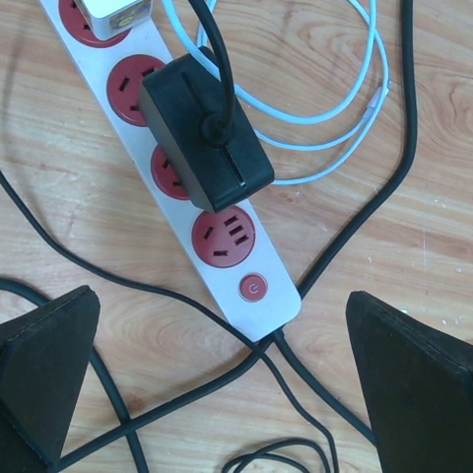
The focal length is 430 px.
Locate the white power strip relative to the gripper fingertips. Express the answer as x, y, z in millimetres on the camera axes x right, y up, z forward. (15, -8, 99)
